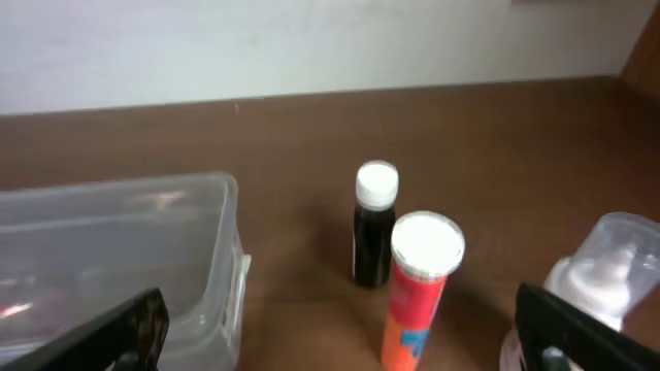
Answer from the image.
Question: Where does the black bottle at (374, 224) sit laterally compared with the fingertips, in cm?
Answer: Right 3.4 centimeters

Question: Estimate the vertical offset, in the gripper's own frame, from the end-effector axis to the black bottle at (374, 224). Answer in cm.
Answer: Down 5.7 centimeters

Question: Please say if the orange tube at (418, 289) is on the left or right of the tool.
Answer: Right

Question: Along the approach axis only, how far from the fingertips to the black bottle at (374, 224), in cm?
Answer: Approximately 13.9 centimeters

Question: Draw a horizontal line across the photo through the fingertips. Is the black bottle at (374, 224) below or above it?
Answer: Above

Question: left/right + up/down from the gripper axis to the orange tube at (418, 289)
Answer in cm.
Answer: Right 4.4 centimeters / down 4.3 centimeters

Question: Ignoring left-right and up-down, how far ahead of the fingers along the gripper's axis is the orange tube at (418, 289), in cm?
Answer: Approximately 5.6 centimeters

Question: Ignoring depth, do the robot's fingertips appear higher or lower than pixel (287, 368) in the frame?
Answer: Higher

